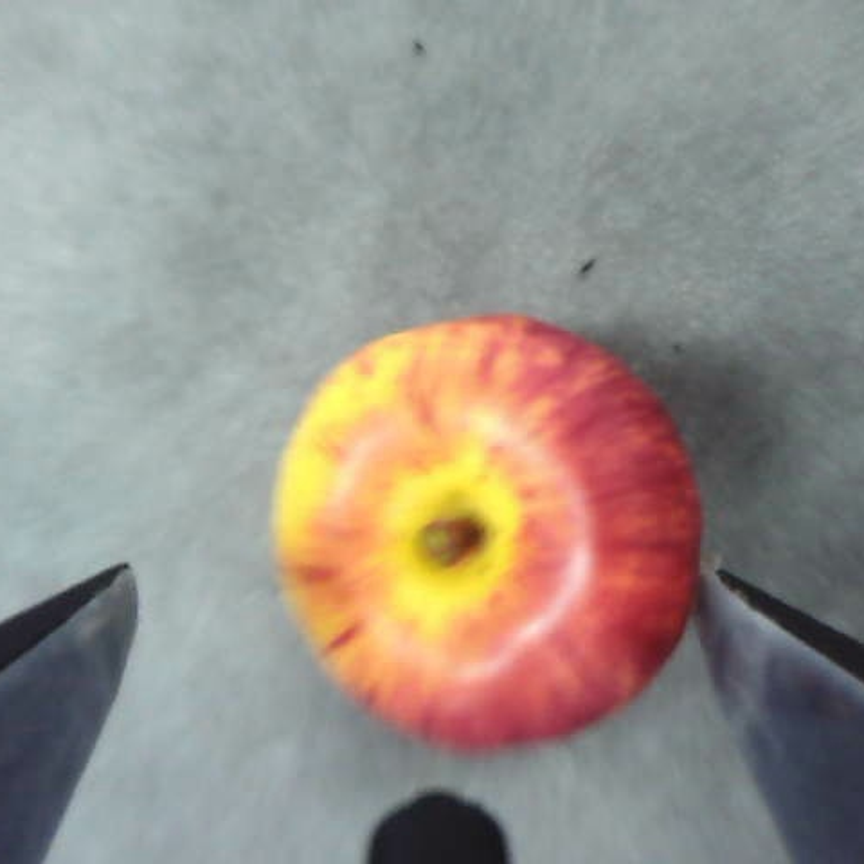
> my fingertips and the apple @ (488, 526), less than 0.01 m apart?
No.
